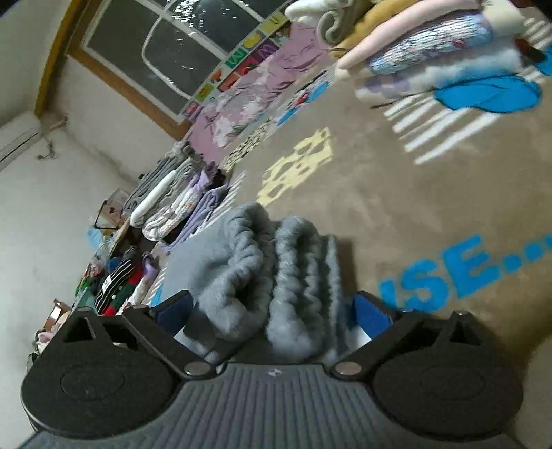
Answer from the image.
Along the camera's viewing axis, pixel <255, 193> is 16 inches out.
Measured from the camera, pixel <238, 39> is 52 inches away.
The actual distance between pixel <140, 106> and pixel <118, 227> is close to 40 inches.
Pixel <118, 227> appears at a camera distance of 71 inches.
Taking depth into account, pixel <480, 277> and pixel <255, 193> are 14 inches apart.
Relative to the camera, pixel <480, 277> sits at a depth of 3 inches.
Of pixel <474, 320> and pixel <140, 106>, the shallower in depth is pixel <474, 320>.
